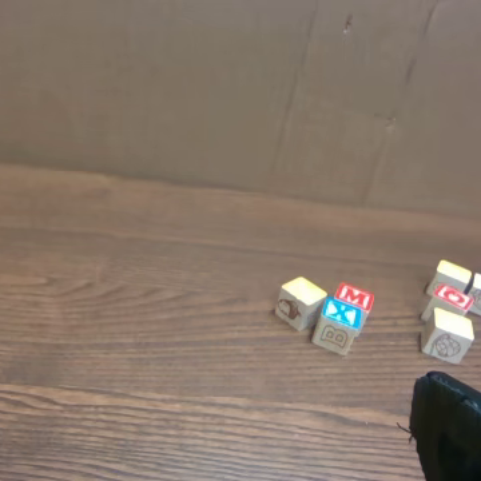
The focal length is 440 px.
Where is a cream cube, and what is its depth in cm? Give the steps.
Position in the image: (302, 303)
Opposite edges: (286, 321), (309, 282)
Apparent size = √((309 − 286)² + (321 − 282)²) = 45 px
Real size ≈ 3.9 cm
Distance = focal length × real size / apparent size = 440 × 3.9 / 45 = 38.1 cm
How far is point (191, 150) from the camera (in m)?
0.599
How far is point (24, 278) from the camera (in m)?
0.380
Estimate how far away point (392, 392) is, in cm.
32.5
